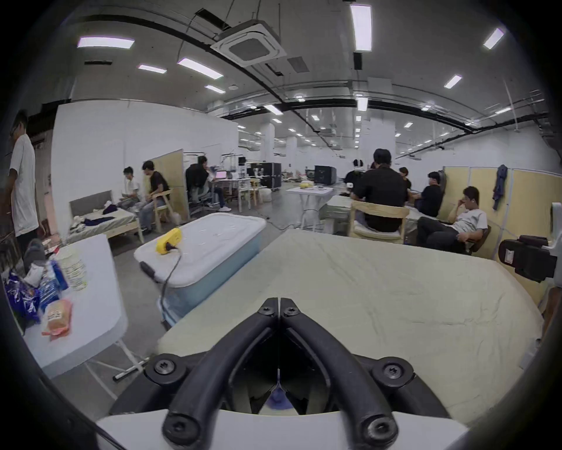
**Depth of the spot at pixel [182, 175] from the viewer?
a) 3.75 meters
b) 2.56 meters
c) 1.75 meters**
b)

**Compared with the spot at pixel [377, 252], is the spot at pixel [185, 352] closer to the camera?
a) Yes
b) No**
a)

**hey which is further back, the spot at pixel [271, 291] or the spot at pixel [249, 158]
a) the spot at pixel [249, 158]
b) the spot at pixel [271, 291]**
a)

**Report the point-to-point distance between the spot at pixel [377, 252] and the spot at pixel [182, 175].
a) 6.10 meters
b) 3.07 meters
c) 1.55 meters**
b)

